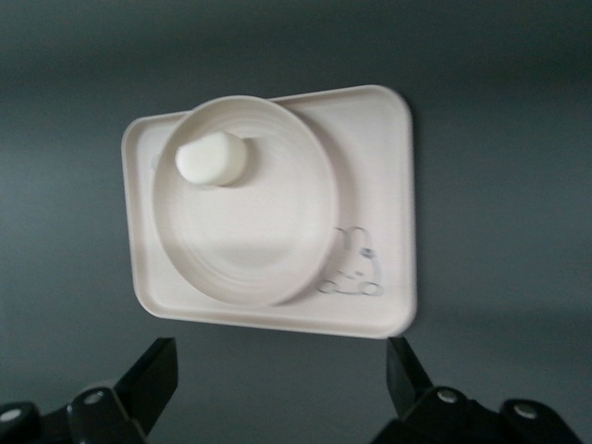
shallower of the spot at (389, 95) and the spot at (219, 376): the spot at (389, 95)
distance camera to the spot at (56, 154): 43.8 cm
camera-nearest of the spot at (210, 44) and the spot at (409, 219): the spot at (409, 219)
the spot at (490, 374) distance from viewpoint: 30.1 cm
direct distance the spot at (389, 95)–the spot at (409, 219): 10.5 cm
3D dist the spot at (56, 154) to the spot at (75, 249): 11.9 cm
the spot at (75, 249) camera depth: 44.4 cm
